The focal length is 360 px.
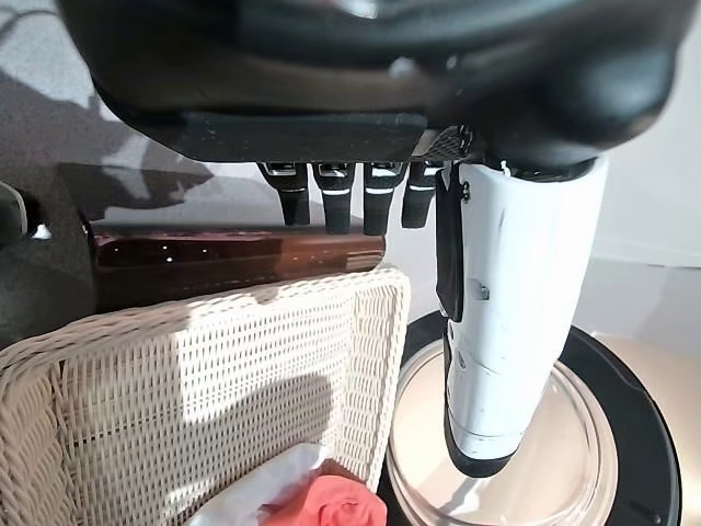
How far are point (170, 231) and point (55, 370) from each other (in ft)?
0.375

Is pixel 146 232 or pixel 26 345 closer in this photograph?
pixel 26 345

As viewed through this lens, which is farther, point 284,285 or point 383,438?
point 383,438

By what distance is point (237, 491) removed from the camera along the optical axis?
1.160ft

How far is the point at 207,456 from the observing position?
0.328 m

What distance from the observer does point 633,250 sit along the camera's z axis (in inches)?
46.62

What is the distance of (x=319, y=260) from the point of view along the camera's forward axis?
14.12 inches

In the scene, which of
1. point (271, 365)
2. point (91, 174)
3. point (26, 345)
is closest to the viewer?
point (26, 345)

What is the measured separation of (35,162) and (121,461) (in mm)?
397

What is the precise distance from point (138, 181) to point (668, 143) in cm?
132.7

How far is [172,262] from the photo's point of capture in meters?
0.262

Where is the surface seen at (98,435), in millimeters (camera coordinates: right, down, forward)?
(-189, 129, 257)

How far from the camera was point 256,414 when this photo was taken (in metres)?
0.352

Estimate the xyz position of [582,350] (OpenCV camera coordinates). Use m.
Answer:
(0.305, 0.126, 0.481)

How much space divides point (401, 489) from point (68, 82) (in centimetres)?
67.1

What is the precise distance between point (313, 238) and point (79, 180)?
363 millimetres

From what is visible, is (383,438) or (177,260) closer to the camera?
(177,260)

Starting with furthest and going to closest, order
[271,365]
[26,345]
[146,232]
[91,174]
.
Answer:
[91,174] > [271,365] > [146,232] > [26,345]

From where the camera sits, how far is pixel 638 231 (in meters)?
1.152

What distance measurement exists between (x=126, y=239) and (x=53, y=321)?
0.382m

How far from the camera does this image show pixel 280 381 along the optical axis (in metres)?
0.359

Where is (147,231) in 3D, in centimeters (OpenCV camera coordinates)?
(-15.2, -1.9, 25.5)

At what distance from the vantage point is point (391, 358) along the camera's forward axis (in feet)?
1.269
